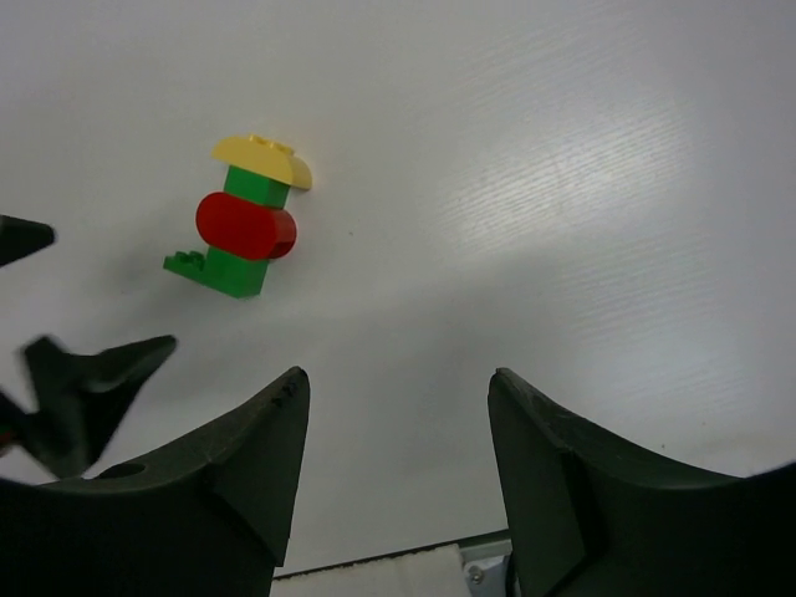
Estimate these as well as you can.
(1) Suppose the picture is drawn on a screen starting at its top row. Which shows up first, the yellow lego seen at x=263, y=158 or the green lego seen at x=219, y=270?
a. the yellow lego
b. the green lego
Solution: a
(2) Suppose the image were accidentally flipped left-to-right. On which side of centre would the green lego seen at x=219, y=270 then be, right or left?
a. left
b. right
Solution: b
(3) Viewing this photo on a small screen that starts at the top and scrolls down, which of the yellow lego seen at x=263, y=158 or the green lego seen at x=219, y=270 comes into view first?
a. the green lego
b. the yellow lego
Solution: b
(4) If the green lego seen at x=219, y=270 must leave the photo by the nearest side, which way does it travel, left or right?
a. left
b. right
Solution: a
